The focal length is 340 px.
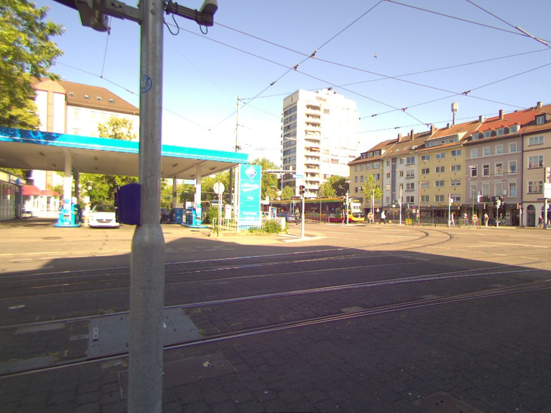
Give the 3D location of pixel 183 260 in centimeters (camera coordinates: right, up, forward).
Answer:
(-239, -134, 895)

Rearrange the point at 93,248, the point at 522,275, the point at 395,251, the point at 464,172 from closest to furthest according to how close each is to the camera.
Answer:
1. the point at 522,275
2. the point at 395,251
3. the point at 93,248
4. the point at 464,172

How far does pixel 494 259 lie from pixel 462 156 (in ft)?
199

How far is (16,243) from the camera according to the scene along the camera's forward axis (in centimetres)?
1343

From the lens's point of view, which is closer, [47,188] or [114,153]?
[114,153]

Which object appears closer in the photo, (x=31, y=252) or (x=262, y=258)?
(x=262, y=258)

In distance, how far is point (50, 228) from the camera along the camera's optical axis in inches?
742

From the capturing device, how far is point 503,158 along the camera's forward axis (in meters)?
55.0

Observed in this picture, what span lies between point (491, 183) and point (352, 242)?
5506cm

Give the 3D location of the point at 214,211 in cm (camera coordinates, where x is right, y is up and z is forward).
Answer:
(-618, -53, 3528)

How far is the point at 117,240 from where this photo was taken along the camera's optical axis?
14.7 m

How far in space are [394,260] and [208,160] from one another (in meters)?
18.6

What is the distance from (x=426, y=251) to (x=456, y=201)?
59.2 metres

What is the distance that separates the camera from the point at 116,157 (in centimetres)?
2508

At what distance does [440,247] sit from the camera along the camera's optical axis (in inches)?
483

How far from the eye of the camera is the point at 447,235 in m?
18.7

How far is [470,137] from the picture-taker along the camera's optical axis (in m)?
60.7

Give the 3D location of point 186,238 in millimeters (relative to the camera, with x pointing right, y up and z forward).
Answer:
(-4065, -1415, 15909)

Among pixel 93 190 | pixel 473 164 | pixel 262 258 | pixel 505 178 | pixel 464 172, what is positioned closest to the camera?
pixel 262 258

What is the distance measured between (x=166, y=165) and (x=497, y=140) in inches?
2155

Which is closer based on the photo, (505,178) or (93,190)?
(93,190)

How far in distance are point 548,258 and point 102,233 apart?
723 inches

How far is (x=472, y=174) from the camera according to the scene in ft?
196
